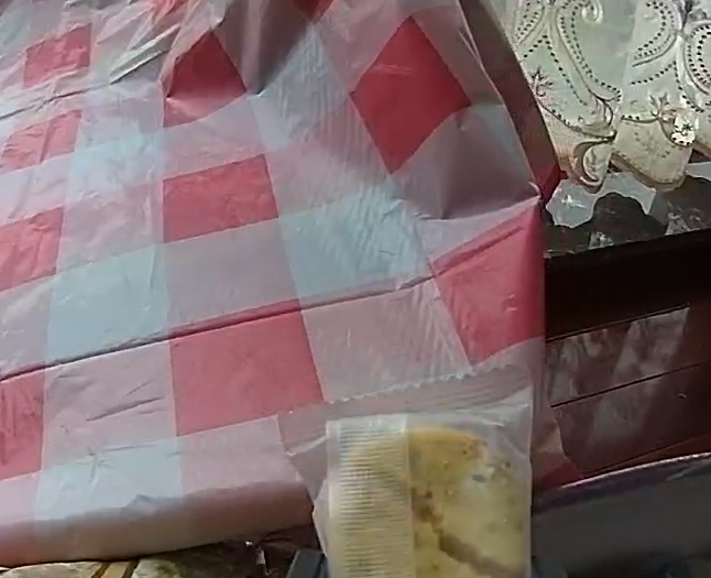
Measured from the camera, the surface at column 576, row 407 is 101 centimeters away.
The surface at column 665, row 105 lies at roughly 99 centimeters from the camera.
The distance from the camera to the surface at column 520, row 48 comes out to 96 centimeters.
